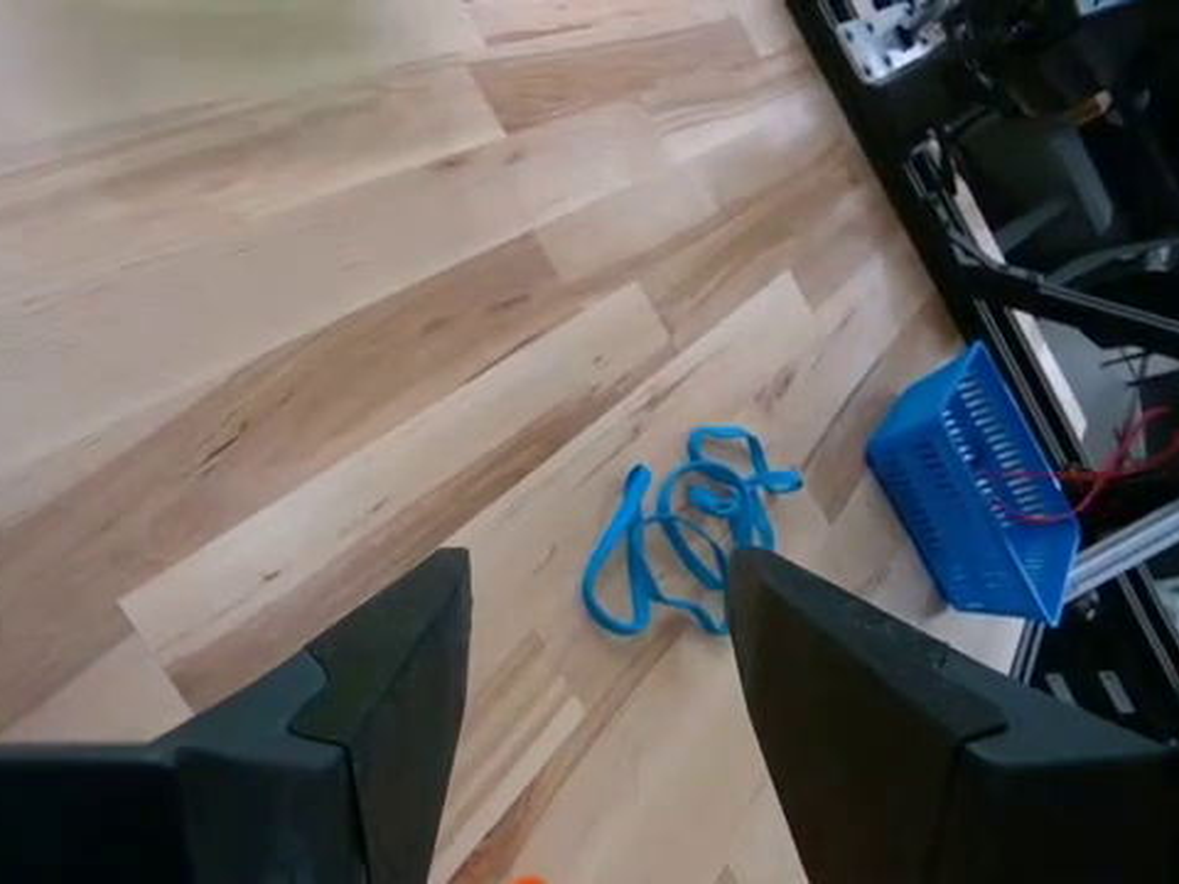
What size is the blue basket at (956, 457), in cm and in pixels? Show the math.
Physical size ≈ 16.3 cm
Edge pixels: (914, 383), (1047, 621)
Size in the image = √((1047 − 914)² + (621 − 383)²) = 273 px
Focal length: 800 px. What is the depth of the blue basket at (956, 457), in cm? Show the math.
Distance from the camera = focal length × physical size ÷ size in the image = 800 × 16.3 ÷ 273 = 47.8 cm
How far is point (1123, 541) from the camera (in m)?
0.607
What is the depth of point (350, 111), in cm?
32.0
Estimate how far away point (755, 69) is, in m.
0.558
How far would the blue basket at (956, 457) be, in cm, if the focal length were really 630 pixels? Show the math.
Distance from the camera = focal length × physical size ÷ size in the image = 630 × 16.3 ÷ 273 = 37.6 cm
